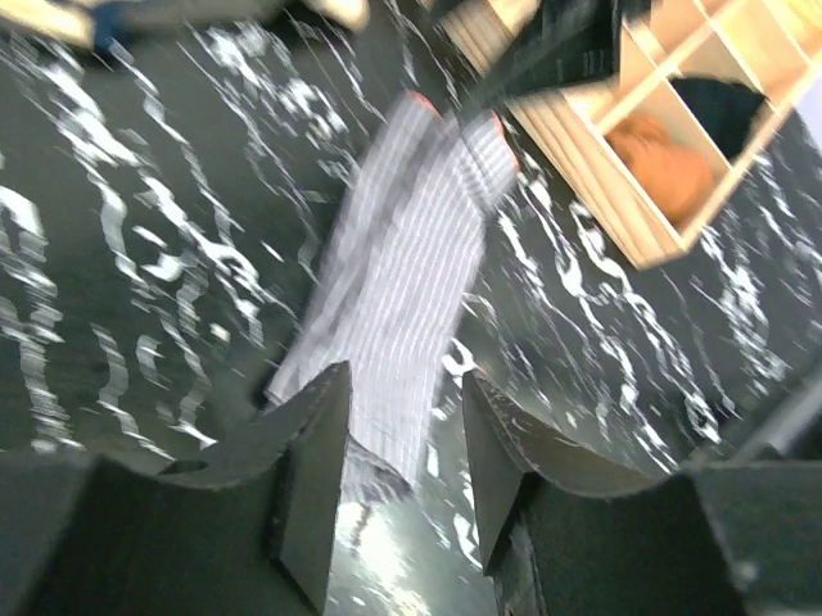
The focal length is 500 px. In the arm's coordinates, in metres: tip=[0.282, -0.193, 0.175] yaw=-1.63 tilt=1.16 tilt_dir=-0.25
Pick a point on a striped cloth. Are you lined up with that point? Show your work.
Striped cloth: pixel (406, 247)
Spot straight below the gripper: (295, 410)
Error right in the image ~ 0.059 m
Error up in the image ~ 0.104 m
Image right, in the arm's axes = (cos(yaw), sin(yaw)) = (cos(-1.63), sin(-1.63)) = (-0.059, -0.998)
Image up, in the arm's axes = (-sin(yaw), cos(yaw)) = (0.998, -0.059)
Move = error right * image right + error up * image up = 0.059 * (-0.059, -0.998) + 0.104 * (0.998, -0.059) = (0.100, -0.065) m
Goal = tip + move = (0.282, -0.193) + (0.100, -0.065) = (0.382, -0.258) m
Distance to move = sqrt(0.100**2 + (-0.065)**2) = 0.119 m
Lined up (within 0.02 m)? 0.119 >= 0.02, so no
